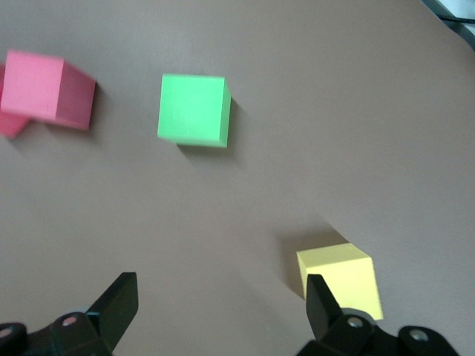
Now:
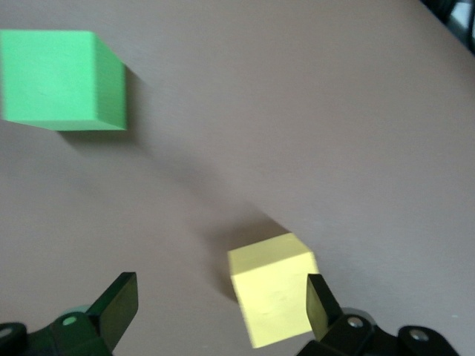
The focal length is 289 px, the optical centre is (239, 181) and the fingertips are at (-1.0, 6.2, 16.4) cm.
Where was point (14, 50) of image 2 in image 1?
[171, 89]
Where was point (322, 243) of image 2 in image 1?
[376, 255]
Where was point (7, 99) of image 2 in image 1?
[160, 122]
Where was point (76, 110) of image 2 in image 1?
[206, 133]
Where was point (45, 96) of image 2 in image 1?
[186, 122]
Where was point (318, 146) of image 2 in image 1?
[380, 174]
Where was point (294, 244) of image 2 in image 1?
[354, 251]
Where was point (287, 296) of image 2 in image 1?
[348, 290]
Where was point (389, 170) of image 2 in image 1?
[442, 200]
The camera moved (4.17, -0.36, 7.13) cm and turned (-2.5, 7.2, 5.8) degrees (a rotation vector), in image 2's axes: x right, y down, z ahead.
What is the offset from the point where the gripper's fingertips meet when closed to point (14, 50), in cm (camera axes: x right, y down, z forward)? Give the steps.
Match in image 1: (171, 89)
Lens distortion: small
Corrected for the turn = (171, 89) rotated by (2.5, -7.2, -5.8) degrees = (120, 80)
Parallax in x = 120 - 14 = 106 px
Pixels from centre = 120 - 239 = -119 px
Depth = (focal length · move right - pixels from centre · move ahead) / parallax = (289 · 4.17 - (-119) · 7.13) / 106 = (1205.13 - (-848.47)) / 106 = 2053.6 / 106 = 19.4 cm
Right of the camera ≈ -15.3 cm
Down from the camera ≈ -8.9 cm
Offset = (right, down, depth) - fingertips = (-15.3, -8.9, 19.4) - (-1.0, 6.2, 16.4) = (-14.3, -15.1, 3.0) cm
Between the fingers? no
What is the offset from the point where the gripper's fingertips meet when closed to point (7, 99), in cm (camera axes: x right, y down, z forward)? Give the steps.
Match in image 1: (160, 122)
Lens distortion: small
Corrected for the turn = (160, 122) rotated by (2.5, -7.2, -5.8) degrees = (112, 116)
Parallax in x = 112 - 7 = 105 px
Pixels from centre = 112 - 239 = -127 px
Depth = (focal length · move right - pixels from centre · move ahead) / parallax = (289 · 4.17 - (-127) · 7.13) / 105 = (1205.13 - (-905.51)) / 105 = 2110.64 / 105 = 20.1 cm
Right of the camera ≈ -16.4 cm
Down from the camera ≈ -5.8 cm
Offset = (right, down, depth) - fingertips = (-16.4, -5.8, 20.1) - (-1.0, 6.2, 16.4) = (-15.4, -12.0, 3.7) cm
Between the fingers? no
